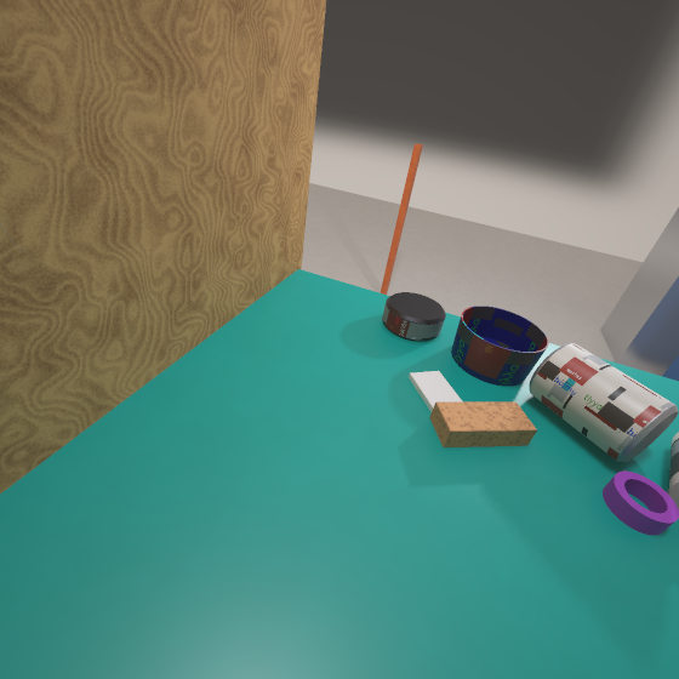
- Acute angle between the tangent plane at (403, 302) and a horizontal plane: 0 degrees
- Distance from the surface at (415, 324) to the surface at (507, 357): 12 centimeters
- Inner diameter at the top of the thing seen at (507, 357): 10 centimeters
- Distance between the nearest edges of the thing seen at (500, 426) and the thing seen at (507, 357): 5 centimeters
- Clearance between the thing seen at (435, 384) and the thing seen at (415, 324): 7 centimeters
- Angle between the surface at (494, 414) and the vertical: 90 degrees
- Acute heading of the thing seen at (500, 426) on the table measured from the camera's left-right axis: 8 degrees
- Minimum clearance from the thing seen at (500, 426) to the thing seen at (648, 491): 7 centimeters
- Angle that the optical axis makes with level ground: 34 degrees
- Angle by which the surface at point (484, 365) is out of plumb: 5 degrees
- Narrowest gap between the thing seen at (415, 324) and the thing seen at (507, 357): 2 centimeters
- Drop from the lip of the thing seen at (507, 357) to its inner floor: 5 centimeters
